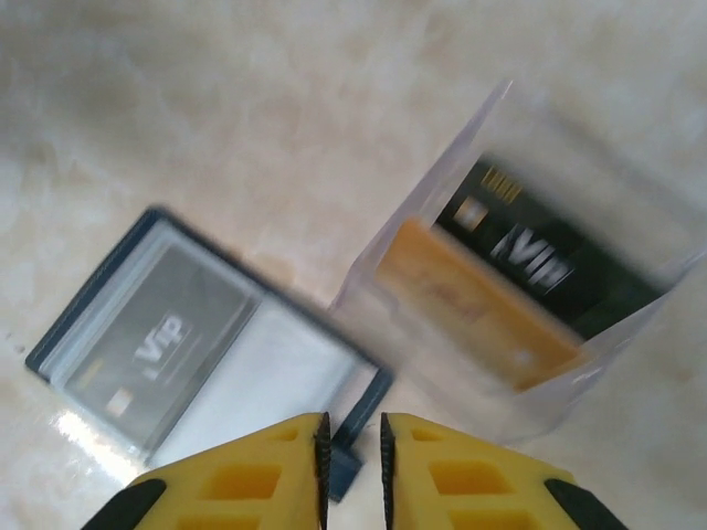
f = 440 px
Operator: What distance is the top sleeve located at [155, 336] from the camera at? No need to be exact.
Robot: Approx. 8in.
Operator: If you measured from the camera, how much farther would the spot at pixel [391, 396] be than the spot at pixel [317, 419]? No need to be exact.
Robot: Approx. 5in.
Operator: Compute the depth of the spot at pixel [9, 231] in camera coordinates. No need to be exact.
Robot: Approx. 9in.
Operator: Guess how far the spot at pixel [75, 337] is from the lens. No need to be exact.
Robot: Approx. 8in.
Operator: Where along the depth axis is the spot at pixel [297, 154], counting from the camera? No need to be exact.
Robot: Approx. 10in.
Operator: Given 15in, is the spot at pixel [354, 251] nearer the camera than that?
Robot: Yes.
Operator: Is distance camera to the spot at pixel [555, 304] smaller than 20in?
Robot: Yes.
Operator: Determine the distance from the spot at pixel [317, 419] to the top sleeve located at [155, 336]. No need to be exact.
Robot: Approx. 6in.
